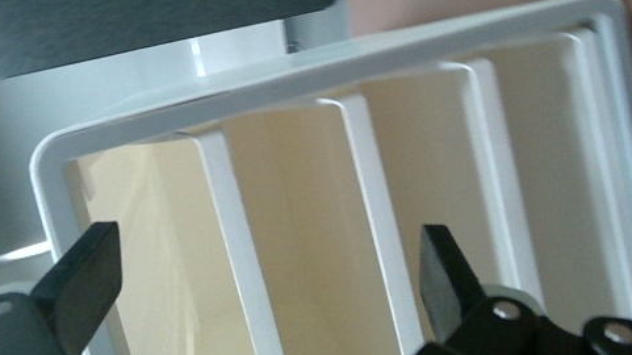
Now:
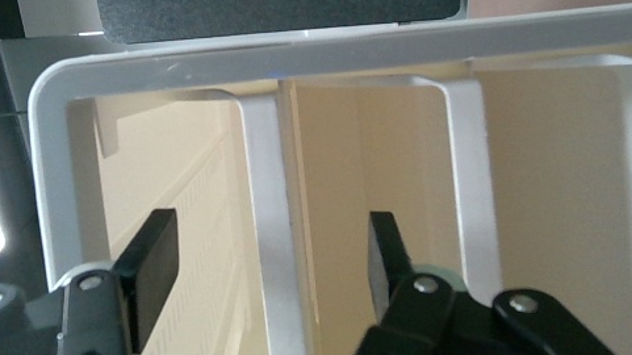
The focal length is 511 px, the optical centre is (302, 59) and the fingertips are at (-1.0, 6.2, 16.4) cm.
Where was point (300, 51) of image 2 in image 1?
[237, 96]
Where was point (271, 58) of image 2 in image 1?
[217, 104]
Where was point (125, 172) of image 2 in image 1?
[103, 209]
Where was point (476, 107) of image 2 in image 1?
[363, 112]
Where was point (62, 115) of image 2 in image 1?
[61, 174]
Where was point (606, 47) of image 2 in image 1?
[442, 58]
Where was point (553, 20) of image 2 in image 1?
[405, 48]
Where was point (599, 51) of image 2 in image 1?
[438, 61]
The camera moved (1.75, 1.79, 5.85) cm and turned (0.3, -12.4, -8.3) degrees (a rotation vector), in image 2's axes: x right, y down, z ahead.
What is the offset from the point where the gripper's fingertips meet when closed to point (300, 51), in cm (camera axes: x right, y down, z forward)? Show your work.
In image 1: (237, 96)
Lens distortion: small
Corrected for the turn = (237, 96) rotated by (-0.3, 12.4, 8.3) degrees = (343, 97)
Disparity in y = 97 - 51 = 46 px
Pixels from centre = 97 - 59 = 38 px
Depth = (focal length * move down - pixels from centre * move ahead) / disparity = (511 * 1.79 - 38 * 5.85) / 46 = (914.69 - 222.3) / 46 = 692.39 / 46 = 15.1 cm
Right of the camera = (x - centre x) * depth / focal length = (300 - 302) * 15.1 / 511 = -0.1 cm
Down from the camera = (y - centre y) * depth / focal length = (51 - 59) * 15.1 / 511 = -0.2 cm
From the fingertips = (right, down, depth) - fingertips = (-0.1, -0.2, 15.1) - (-1.0, 6.2, 16.4) = (0.9, -6.4, -1.3) cm
Between the fingers? no
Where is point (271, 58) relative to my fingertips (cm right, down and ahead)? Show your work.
In image 1: (217, 104)
Lens distortion: small
Corrected for the turn = (217, 104) rotated by (-0.3, 12.4, 8.3) degrees = (322, 101)
Disparity in x = 322 - 271 = 51 px
Pixels from centre = 322 - 302 = 20 px
Depth = (focal length * move right - pixels from centre * move ahead) / disparity = (511 * 1.75 - 20 * 5.85) / 51 = (894.25 - 117) / 51 = 777.25 / 51 = 15.2 cm
Right of the camera = (x - centre x) * depth / focal length = (271 - 302) * 15.2 / 511 = -0.9 cm
Down from the camera = (y - centre y) * depth / focal length = (58 - 59) * 15.2 / 511 = 0.0 cm
From the fingertips = (right, down, depth) - fingertips = (-0.9, 0.0, 15.2) - (-1.0, 6.2, 16.4) = (0.1, -6.2, -1.2) cm
Between the fingers? no
